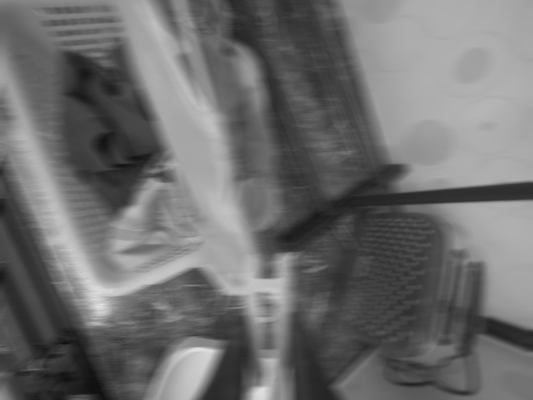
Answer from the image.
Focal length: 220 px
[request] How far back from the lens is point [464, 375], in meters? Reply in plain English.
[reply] About 0.392 meters.
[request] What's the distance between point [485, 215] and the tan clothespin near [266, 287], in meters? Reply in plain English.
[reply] About 0.612 meters.
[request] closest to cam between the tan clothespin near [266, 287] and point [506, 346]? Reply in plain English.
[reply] The tan clothespin near [266, 287] is in front.
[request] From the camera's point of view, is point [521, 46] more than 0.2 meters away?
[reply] Yes.
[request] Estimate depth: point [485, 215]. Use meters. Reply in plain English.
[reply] About 0.480 meters from the camera.
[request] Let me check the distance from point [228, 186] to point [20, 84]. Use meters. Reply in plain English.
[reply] Looks like 0.286 meters.
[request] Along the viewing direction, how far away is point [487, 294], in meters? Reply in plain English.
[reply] Around 0.527 meters.
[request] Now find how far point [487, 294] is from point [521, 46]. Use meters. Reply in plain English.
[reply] Looks like 0.488 meters.
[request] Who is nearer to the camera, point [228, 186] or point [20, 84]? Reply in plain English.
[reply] Going with point [228, 186].
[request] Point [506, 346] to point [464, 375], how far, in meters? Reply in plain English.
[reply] Around 0.218 meters, point to point.
